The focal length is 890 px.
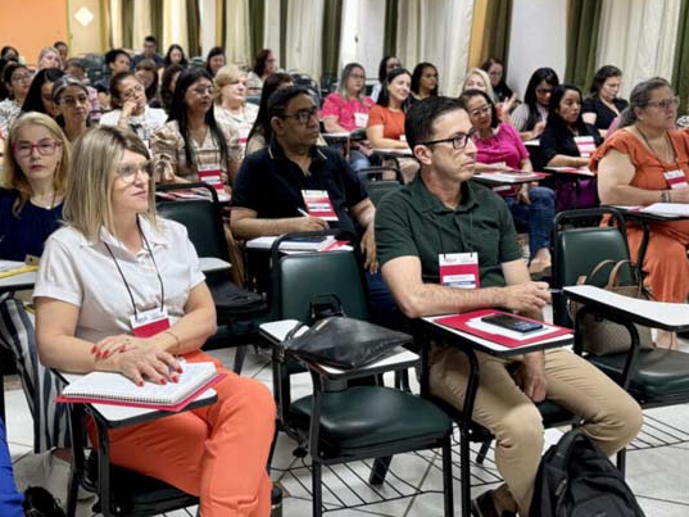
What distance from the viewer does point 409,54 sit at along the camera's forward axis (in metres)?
11.9

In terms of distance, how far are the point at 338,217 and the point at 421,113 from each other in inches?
42.6

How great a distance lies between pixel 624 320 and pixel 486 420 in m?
0.60

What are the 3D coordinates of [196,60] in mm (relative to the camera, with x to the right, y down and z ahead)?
(-2417, -3236, 14564)

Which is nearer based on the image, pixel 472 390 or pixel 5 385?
pixel 472 390

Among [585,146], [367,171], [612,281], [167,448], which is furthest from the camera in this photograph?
[585,146]

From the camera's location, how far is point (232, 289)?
3.49 m

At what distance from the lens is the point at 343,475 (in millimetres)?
3082

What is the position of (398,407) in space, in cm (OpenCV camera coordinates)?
(15, 42, 251)

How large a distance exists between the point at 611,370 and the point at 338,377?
1112mm

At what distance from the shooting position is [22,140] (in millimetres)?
3056

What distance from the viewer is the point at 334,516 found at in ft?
9.29

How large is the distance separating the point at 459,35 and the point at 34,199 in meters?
8.43

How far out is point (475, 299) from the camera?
8.77 ft

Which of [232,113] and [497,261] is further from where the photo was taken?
[232,113]

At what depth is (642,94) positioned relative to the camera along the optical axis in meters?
4.19

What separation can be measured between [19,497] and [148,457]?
30 cm

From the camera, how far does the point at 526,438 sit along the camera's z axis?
244cm

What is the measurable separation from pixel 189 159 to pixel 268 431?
280cm

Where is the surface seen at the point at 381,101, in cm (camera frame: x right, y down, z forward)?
(32, -133, 759)

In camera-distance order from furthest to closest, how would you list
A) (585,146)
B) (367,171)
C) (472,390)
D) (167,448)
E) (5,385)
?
(585,146) > (367,171) > (5,385) > (472,390) > (167,448)

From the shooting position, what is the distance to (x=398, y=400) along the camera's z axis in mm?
2563

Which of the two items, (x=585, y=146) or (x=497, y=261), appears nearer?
(x=497, y=261)
